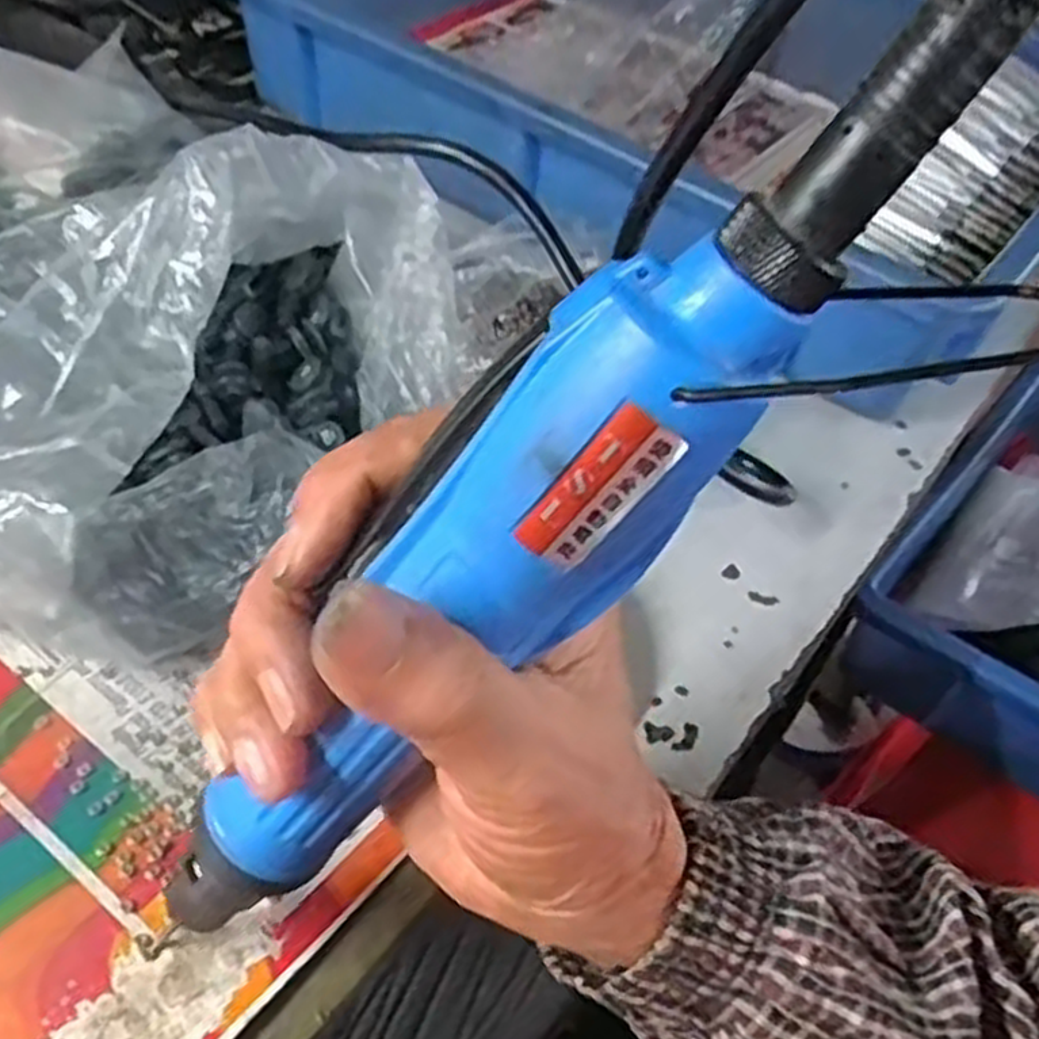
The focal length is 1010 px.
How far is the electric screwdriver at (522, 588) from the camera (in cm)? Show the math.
Opposite edges: (719, 238), (191, 934)
True size across the line of sight ≈ 16.7 cm
Size in the image = √((719 - 191)² + (934 - 238)²) = 874 px
Distance from the camera = focal length · true size / size in the image = 1010 · 16.7 / 874 = 19.3 cm
